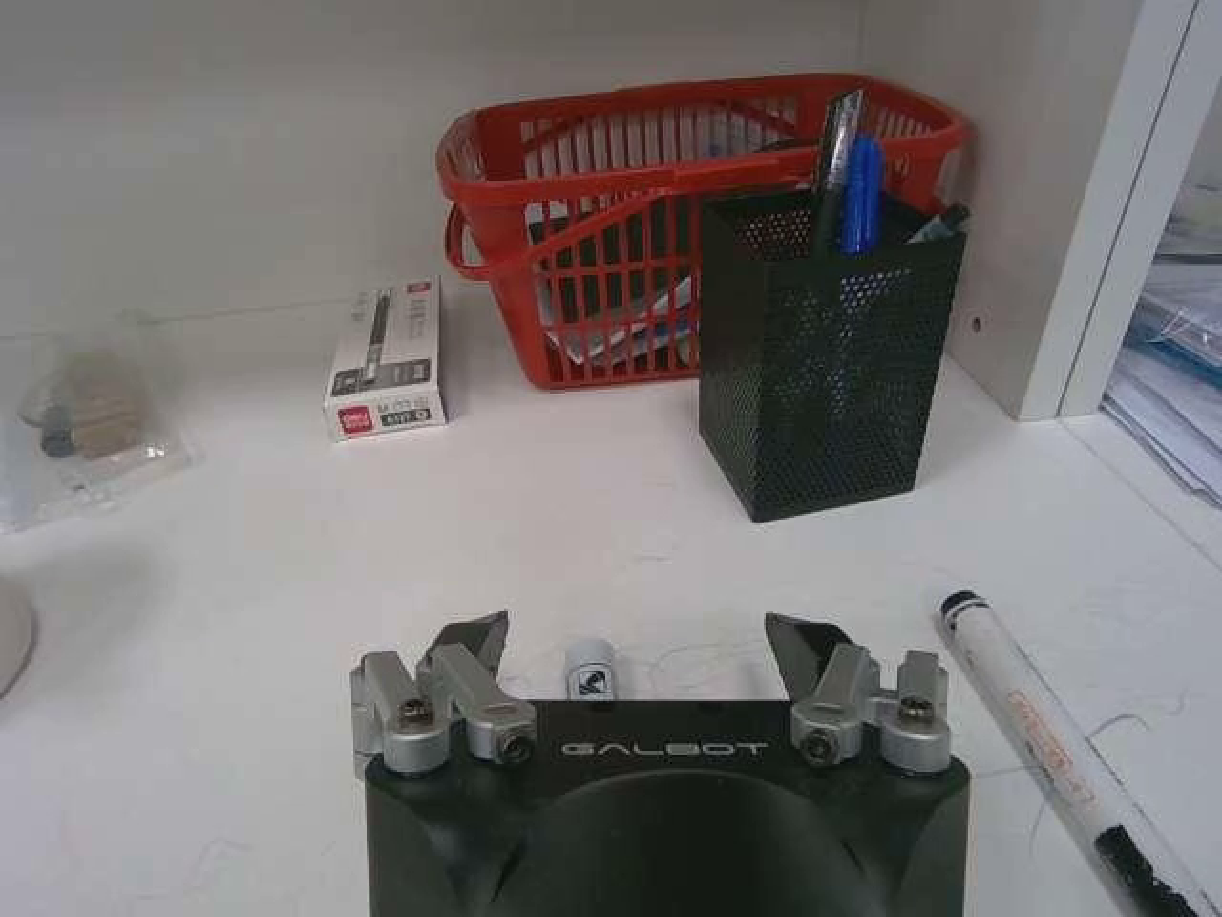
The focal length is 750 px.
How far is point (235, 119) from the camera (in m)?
0.454
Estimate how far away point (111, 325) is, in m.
0.501
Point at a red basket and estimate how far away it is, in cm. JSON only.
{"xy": [648, 211], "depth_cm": 32.4}
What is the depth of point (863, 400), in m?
0.282
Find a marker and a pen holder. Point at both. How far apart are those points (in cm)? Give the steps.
Marker: at (1060, 744), depth ~ 20.5 cm
Pen holder: at (825, 354), depth ~ 26.7 cm
Offset across the image ~ 12.6 cm
Depth offset = 26.7 - 20.5 = 6.2 cm
Straight-line distance = sqrt(offset across the image**2 + depth offset**2) = sqrt(12.6**2 + 6.2**2) = 14.0 cm
